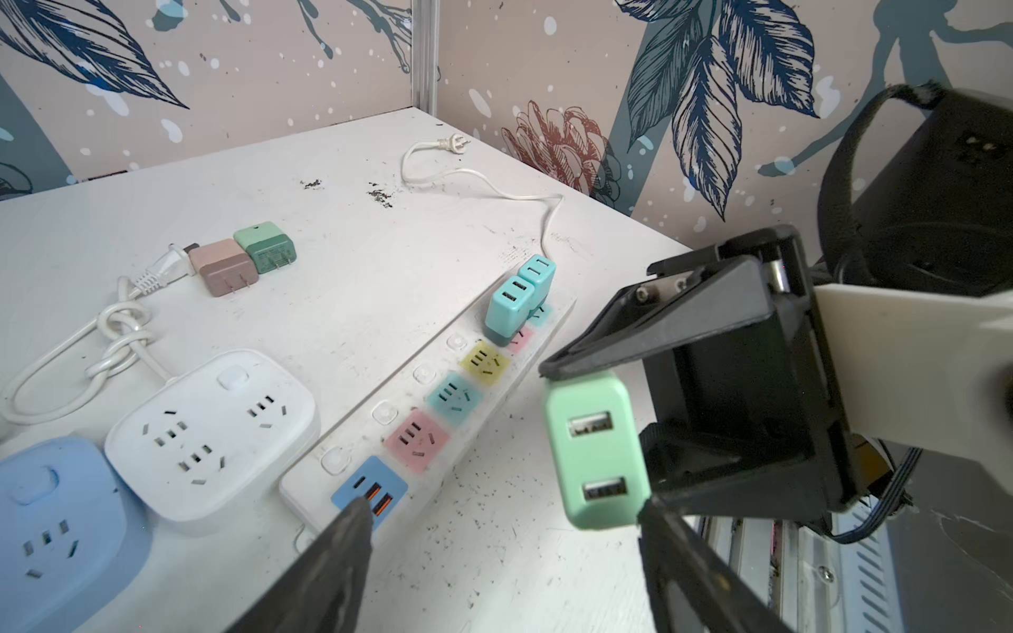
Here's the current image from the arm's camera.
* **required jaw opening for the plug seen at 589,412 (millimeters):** 25
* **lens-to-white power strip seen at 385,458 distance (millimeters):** 240
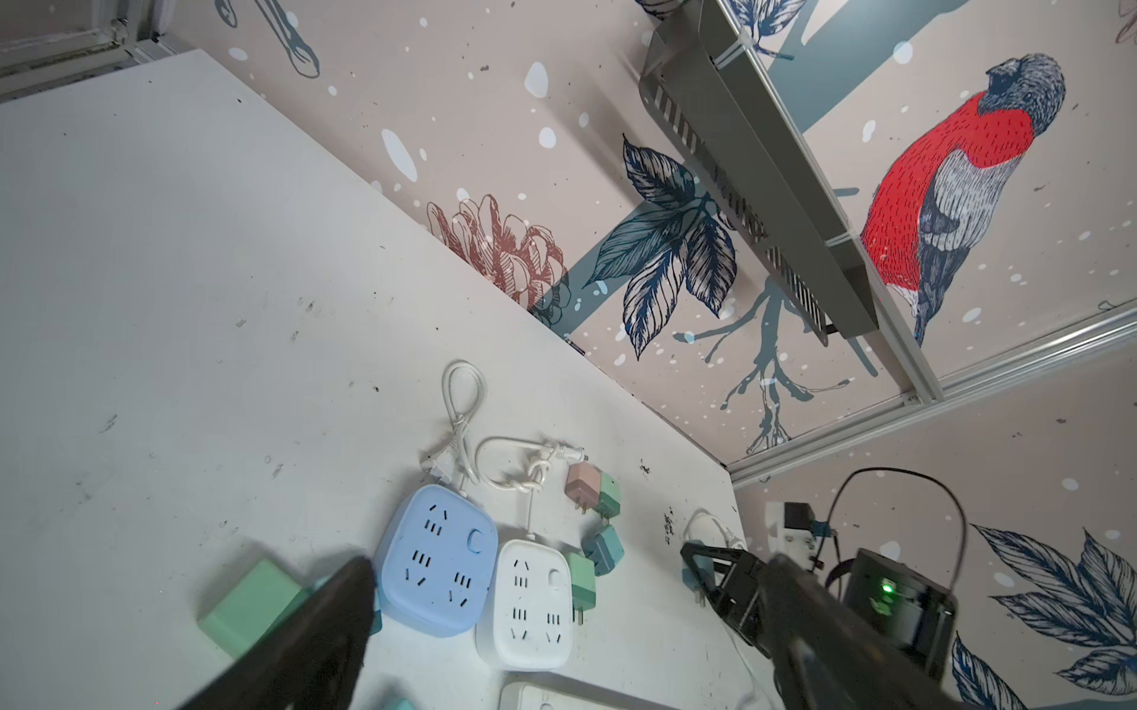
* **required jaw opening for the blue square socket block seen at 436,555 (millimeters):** 102
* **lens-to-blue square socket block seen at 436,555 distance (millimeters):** 336
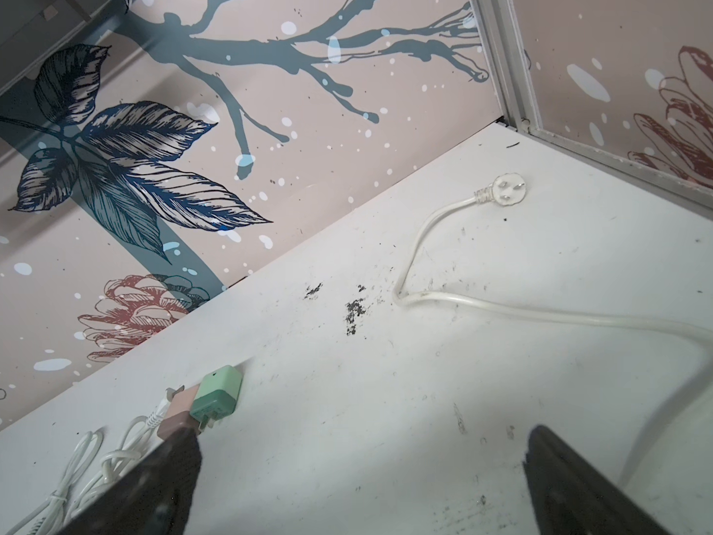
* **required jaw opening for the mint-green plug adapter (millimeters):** 44
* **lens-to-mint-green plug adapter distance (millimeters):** 339
